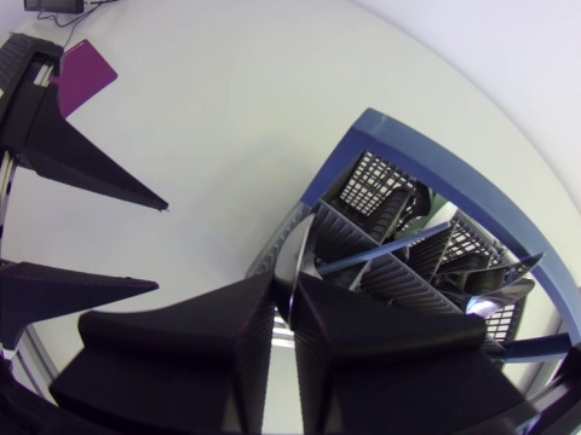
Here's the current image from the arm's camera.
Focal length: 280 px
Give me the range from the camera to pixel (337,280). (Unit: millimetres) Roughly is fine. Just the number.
205
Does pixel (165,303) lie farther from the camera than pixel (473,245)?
Yes
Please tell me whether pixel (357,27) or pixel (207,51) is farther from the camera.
pixel (357,27)
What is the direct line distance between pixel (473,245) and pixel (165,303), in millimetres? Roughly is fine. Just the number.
309
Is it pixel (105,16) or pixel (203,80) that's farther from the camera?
pixel (105,16)
